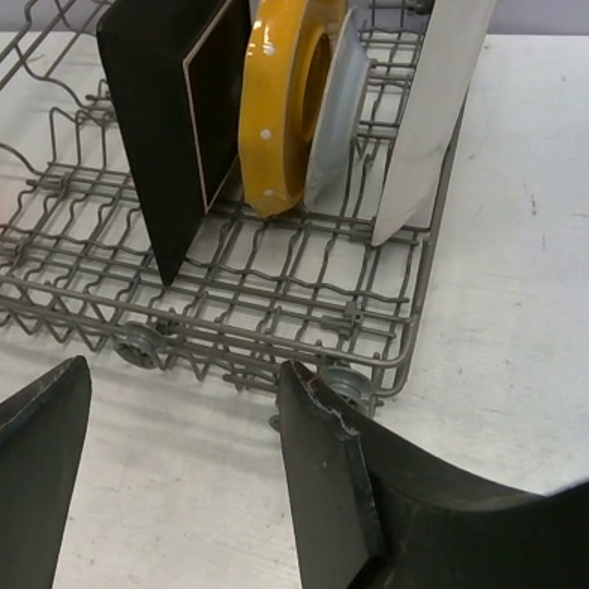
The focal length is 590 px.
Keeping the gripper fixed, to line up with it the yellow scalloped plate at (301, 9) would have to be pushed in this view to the left.
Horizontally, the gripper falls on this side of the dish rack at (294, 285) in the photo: left
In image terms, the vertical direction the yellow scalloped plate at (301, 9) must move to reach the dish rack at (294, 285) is down.
